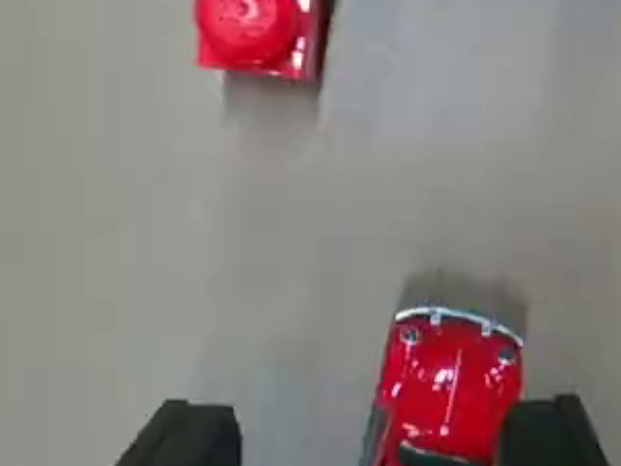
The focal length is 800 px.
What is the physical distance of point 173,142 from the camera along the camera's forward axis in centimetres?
27.1

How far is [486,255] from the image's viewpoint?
10.42 inches

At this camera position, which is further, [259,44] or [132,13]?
[132,13]

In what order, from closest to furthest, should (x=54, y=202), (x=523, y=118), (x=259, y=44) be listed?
1. (x=259, y=44)
2. (x=523, y=118)
3. (x=54, y=202)

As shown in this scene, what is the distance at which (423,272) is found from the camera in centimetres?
26.8

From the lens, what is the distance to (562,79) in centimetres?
25.3

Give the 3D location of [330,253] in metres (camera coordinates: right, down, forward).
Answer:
(0.008, 0.007, 0.271)

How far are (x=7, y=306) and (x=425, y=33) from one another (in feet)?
0.552

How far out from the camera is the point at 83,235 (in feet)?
0.916

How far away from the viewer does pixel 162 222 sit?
0.904 ft

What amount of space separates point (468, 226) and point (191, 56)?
108 mm

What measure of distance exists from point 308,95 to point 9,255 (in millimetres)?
114

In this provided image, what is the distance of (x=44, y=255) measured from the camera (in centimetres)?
28.2

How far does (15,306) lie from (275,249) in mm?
90

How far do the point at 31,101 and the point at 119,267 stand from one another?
0.062 m

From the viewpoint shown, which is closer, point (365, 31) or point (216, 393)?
point (365, 31)

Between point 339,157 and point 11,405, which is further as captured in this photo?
point 11,405

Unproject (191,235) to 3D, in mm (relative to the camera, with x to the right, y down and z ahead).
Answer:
(-39, 0, 275)

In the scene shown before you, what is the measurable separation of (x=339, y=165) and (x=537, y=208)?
68 mm

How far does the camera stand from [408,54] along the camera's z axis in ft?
0.844

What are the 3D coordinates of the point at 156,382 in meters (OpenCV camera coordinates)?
(-0.051, 0.051, 0.285)

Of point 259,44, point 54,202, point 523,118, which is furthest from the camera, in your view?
point 54,202

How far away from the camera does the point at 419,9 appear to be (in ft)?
0.835
